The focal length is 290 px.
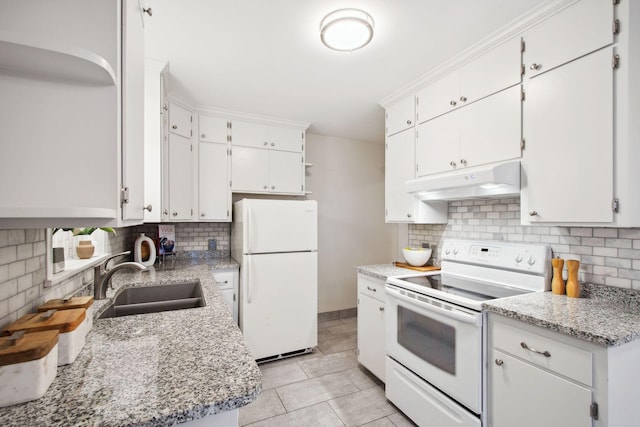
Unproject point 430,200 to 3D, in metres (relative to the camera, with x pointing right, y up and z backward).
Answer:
(0.95, 0.11, -2.47)

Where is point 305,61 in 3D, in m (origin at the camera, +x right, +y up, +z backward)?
(-0.10, 1.08, -2.05)

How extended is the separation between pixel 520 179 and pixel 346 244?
8.24 ft

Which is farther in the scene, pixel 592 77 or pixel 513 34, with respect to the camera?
pixel 513 34

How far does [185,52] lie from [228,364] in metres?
1.98

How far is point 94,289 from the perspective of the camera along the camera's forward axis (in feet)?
5.12

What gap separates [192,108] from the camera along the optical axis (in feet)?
9.33

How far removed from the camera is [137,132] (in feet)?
3.53

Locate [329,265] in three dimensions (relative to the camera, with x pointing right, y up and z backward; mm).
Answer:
(127, -697, -3852)

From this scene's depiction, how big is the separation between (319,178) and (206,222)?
151 centimetres

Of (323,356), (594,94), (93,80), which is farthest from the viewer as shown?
(323,356)

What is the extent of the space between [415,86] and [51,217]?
243 centimetres

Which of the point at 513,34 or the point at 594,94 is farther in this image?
the point at 513,34

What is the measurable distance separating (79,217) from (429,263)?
2594mm

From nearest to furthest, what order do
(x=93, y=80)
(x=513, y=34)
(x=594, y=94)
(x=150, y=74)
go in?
(x=93, y=80)
(x=594, y=94)
(x=513, y=34)
(x=150, y=74)

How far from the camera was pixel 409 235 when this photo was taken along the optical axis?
3.05 m

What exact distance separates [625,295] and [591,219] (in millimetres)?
460

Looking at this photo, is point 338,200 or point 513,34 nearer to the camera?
point 513,34

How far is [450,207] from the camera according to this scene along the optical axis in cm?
255

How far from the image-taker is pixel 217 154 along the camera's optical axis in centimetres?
299

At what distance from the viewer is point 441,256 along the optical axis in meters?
2.47

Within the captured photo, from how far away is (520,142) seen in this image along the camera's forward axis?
5.51ft

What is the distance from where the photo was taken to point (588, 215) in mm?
1421
